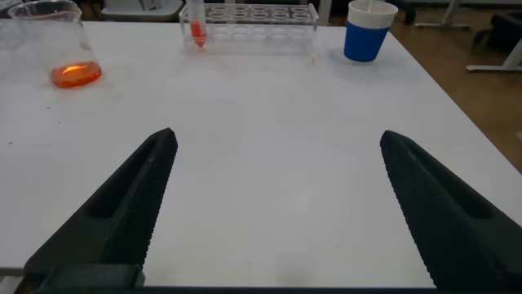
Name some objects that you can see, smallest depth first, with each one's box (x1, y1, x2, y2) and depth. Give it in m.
- clear beaker: [8, 0, 101, 88], 0.359 m
- blue paper cup: [344, 0, 398, 63], 0.437 m
- plastic centrifuge tube: [187, 0, 207, 47], 0.454 m
- clear test tube rack: [179, 3, 318, 56], 0.492 m

